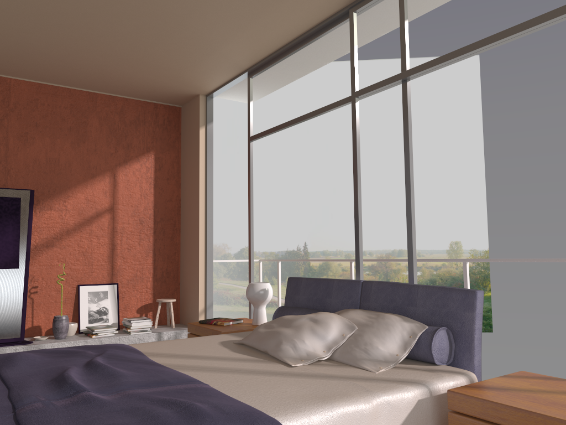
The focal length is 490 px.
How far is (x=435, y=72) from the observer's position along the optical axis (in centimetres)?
2294

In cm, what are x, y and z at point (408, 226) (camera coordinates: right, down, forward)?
(89, 10, 345)

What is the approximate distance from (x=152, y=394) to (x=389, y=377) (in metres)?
1.04

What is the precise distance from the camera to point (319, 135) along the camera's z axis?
23155 mm

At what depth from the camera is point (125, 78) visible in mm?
5595

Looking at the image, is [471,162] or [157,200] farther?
[471,162]

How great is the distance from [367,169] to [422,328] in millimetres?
20713

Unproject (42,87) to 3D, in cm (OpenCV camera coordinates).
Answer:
(-278, -144, 566)

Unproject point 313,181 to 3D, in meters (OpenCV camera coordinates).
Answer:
(1.44, -1.44, 22.99)

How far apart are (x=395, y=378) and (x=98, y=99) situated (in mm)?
5172

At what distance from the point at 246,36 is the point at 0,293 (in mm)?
3478

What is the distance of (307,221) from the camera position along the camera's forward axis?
2286 centimetres

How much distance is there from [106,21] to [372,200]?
1930cm

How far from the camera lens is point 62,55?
4921mm

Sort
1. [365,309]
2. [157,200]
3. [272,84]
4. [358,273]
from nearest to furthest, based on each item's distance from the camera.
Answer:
[365,309] < [358,273] < [272,84] < [157,200]

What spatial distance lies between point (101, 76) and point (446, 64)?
3.88 metres

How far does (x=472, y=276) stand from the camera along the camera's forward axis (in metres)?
22.0

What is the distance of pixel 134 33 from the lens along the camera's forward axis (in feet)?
14.7

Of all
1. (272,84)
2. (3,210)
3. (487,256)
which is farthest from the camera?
(487,256)

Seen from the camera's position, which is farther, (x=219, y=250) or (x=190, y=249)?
(x=219, y=250)

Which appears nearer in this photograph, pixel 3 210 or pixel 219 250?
pixel 3 210

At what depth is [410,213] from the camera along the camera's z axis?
3.44 meters

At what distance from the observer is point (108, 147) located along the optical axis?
6.03 metres
